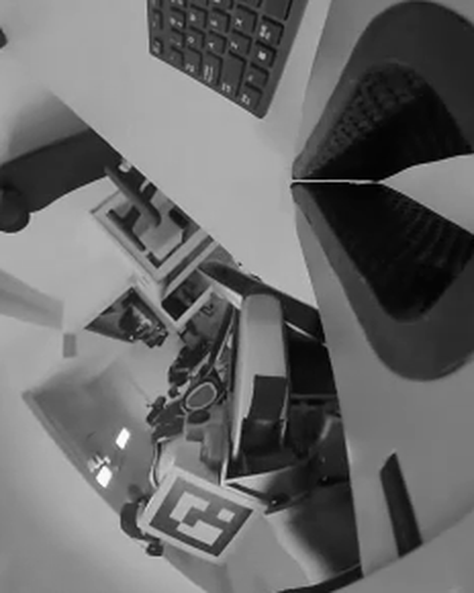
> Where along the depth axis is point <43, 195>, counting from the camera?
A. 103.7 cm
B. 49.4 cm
A.
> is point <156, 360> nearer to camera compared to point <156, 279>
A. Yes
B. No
B.
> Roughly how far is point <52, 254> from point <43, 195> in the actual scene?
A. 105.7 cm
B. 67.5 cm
B.
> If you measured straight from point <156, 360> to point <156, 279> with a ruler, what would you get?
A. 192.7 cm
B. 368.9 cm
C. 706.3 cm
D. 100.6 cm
B.
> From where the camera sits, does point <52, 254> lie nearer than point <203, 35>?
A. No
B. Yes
A.
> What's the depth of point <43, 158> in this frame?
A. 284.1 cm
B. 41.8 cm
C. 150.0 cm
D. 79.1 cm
D.
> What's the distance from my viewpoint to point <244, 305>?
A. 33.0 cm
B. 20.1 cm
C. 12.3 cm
B.
